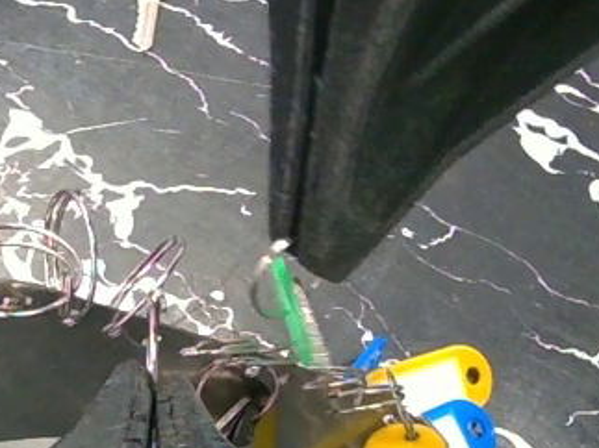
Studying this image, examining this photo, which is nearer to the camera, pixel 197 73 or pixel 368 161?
pixel 368 161

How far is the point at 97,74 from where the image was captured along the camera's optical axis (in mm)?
308

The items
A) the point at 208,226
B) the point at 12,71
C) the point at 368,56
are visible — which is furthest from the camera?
the point at 12,71

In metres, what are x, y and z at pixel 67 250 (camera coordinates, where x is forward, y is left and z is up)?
(0.262, 0.078, -0.009)

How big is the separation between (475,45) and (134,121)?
0.636ft

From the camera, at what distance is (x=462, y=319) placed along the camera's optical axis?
281mm

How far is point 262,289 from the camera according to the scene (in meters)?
0.272

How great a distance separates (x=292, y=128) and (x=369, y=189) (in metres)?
0.016

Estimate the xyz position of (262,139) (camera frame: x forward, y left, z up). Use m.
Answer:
(0.306, 0.015, 0.031)

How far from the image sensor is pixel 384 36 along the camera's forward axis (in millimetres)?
108

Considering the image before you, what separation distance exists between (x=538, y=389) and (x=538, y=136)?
105 millimetres

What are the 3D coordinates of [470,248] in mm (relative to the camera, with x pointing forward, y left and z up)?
(297, -59, -9)

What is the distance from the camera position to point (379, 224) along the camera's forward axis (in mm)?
137

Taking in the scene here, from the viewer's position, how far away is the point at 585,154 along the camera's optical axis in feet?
1.080

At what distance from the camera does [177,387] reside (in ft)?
0.408

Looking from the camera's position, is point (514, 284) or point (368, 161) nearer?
point (368, 161)

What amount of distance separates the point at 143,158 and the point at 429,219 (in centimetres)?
10.5

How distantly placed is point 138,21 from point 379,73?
234mm

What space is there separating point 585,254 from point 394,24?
0.220 meters

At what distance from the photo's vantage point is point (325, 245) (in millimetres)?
133

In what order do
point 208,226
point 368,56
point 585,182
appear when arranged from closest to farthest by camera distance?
point 368,56 < point 208,226 < point 585,182

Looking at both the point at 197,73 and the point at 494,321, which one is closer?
the point at 494,321

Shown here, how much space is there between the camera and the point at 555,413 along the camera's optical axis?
27.0 cm
